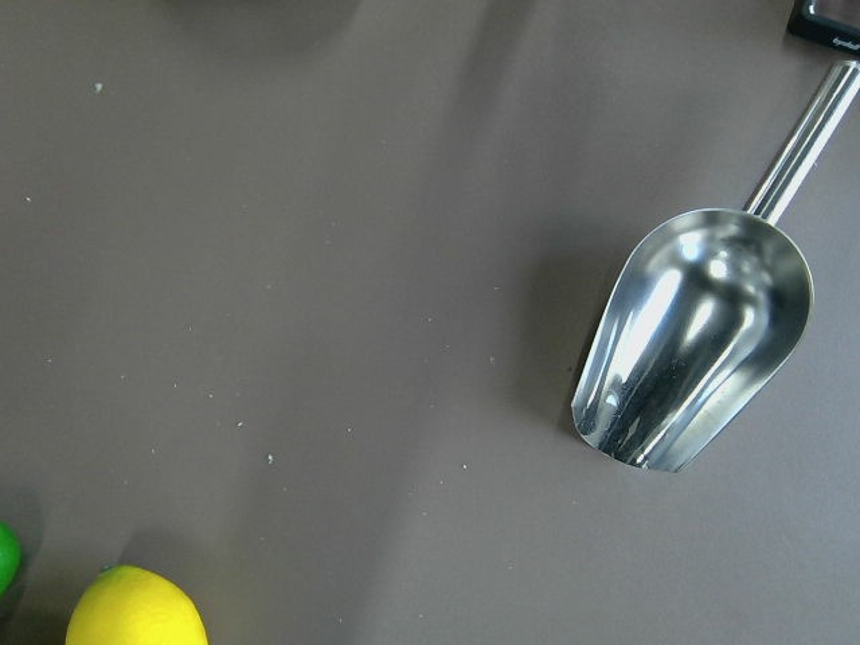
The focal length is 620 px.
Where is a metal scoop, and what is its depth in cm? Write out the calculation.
Location: (706, 315)
Endpoints: (682, 214), (803, 329)
Apparent span = √((803 - 682)² + (329 - 214)²) = 167 px
Physical span ≈ 8.4 cm
Distance = focal length · physical span / apparent span = 620 · 8.4 / 167 = 31.2 cm
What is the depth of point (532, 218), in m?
0.371
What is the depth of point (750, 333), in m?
0.329
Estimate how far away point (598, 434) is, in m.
0.348
